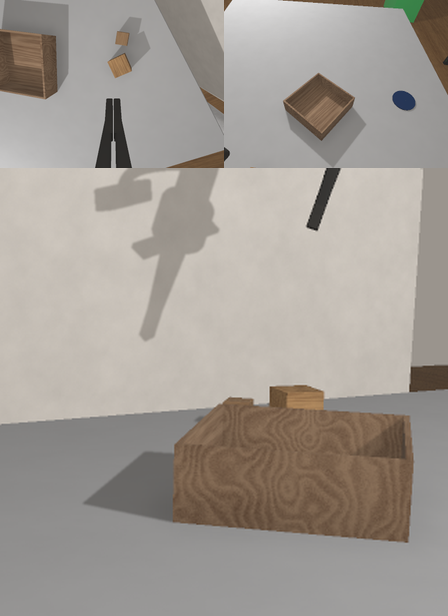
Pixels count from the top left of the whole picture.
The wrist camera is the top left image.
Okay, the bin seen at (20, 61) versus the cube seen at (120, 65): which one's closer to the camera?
The cube
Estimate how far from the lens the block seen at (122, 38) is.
11.6 inches
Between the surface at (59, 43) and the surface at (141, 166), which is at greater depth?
The surface at (141, 166)
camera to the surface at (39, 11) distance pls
13.1 inches
